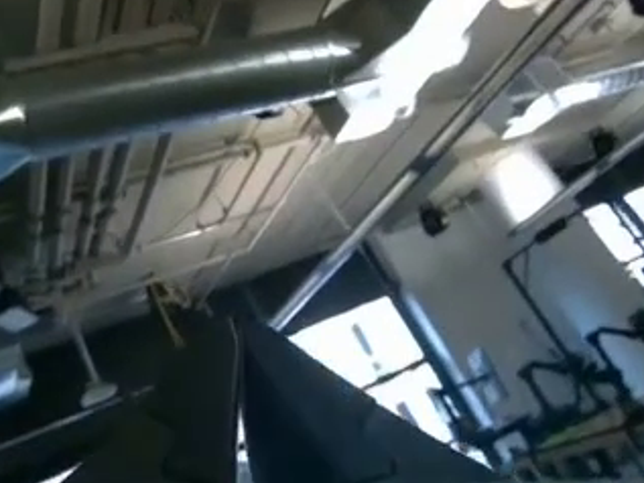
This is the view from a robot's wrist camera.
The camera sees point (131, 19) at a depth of 2.43 m.
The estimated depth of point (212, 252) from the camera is 4.92 m.
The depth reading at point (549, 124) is 5.83 m.
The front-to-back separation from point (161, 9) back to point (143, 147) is 0.94 m.
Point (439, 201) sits 5.87 m from the camera.
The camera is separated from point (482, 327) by 5.23 m.
